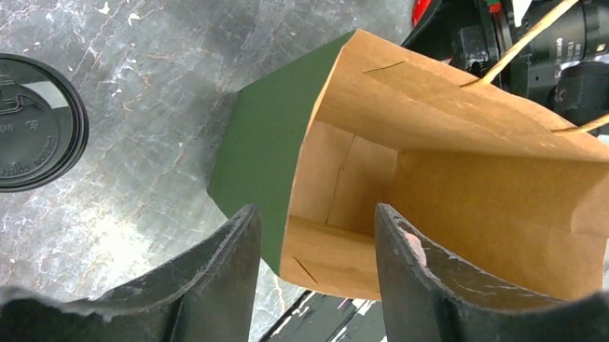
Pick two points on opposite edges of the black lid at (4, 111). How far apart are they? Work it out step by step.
Real size ≈ 8.6 cm
Edges: (4, 54), (4, 191)
Apparent size = 191 - 54 = 137 px
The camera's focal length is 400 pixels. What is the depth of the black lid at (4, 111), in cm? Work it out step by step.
Depth = focal length · real size / apparent size = 400 · 8.6 / 137 = 25.1 cm
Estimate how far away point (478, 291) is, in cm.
7.0
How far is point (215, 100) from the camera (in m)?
0.413
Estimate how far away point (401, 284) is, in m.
0.096
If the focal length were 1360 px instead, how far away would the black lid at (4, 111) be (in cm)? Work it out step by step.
Depth = focal length · real size / apparent size = 1360 · 8.6 / 137 = 85.4 cm
